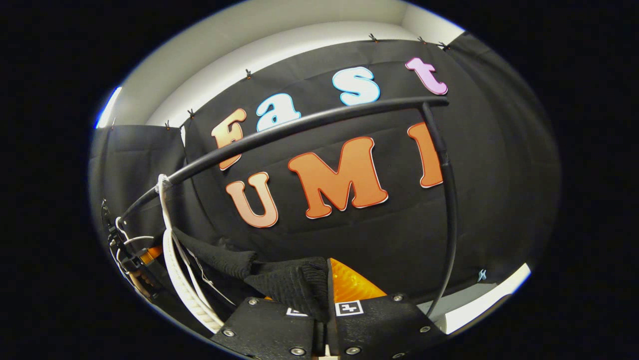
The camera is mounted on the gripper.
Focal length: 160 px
**Depth comparison between the rail at <299, 125> and point <272, 117>: which is farther?**
In terms of distance to the camera, between the rail at <299, 125> and point <272, 117> the larger belongs to point <272, 117>.

**Please verify whether the lens is less than 1100 mm from point <339, 257>. Return a boolean.**
True

**What's the distance from my viewpoint to point <333, 98>?**
The estimated depth of point <333, 98> from the camera is 660 mm.

**Point <428, 105> closer than 80 mm to the lens? Return a boolean.**
False

**From the camera, how far is point <345, 141>?**
The scene depth at point <345, 141> is 659 mm.

**Range to point <430, 239>?**
Measured from the camera, point <430, 239> is 606 mm away.

